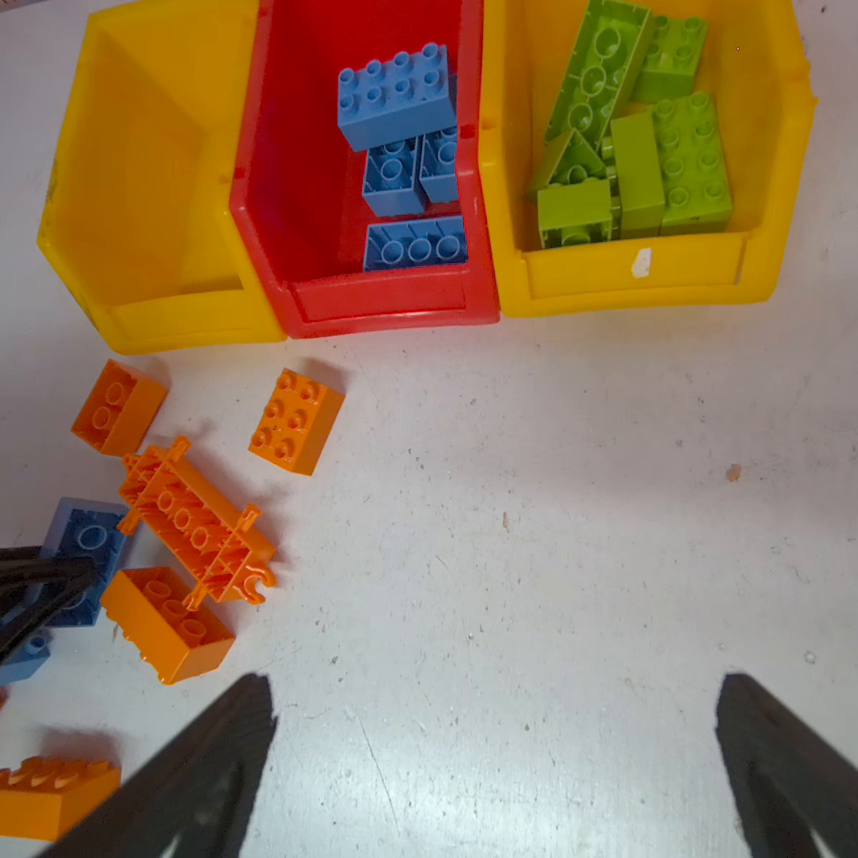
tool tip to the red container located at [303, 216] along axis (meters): 0.222
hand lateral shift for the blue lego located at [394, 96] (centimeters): left by 4.6
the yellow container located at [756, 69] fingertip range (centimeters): 23.4
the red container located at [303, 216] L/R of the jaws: left
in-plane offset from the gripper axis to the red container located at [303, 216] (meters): left by 0.097 / up by 0.066
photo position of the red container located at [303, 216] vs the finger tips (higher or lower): higher
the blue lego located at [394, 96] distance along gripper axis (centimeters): 24.0
